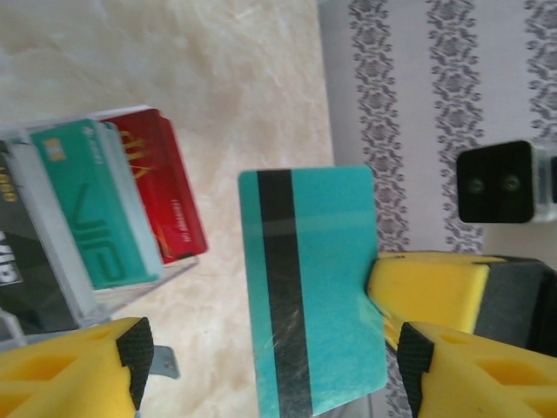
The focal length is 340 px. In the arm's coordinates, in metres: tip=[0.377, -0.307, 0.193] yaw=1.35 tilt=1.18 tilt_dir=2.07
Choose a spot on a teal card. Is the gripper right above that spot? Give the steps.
Teal card: pixel (331, 288)
Spot straight below the gripper: (21, 311)
Error right in the image ≈ 0.032 m
Error up in the image ≈ 0.012 m
Image right, in the arm's axes = (cos(yaw), sin(yaw)) = (cos(1.35), sin(1.35)) = (0.219, 0.976)
Image up, in the arm's axes = (-sin(yaw), cos(yaw)) = (-0.976, 0.219)
Move = error right · image right + error up · image up = 0.032 · (0.219, 0.976) + 0.012 · (-0.976, 0.219) = (-0.005, 0.034) m
Goal = tip + move = (0.377, -0.307) + (-0.005, 0.034) = (0.372, -0.273) m
Distance to move = √((-0.005)² + 0.034²) = 0.034 m
Lined up (within 0.02 m)? 0.034 ≥ 0.02, so no
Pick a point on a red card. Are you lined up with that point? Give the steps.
Red card: pixel (166, 186)
Spot straight below the gripper: (21, 311)
Error right in the image ≈ 0.052 m
Error up in the image ≈ 0.069 m
Image right, in the arm's axes = (cos(yaw), sin(yaw)) = (cos(1.35), sin(1.35)) = (0.219, 0.976)
Image up, in the arm's axes = (-sin(yaw), cos(yaw)) = (-0.976, 0.219)
Move = error right · image right + error up · image up = 0.052 · (0.219, 0.976) + 0.069 · (-0.976, 0.219) = (-0.056, 0.066) m
Goal = tip + move = (0.377, -0.307) + (-0.056, 0.066) = (0.321, -0.241) m
Distance to move = √((-0.056)² + 0.066²) = 0.087 m
Lined up (within 0.02 m)? 0.087 ≥ 0.02, so no
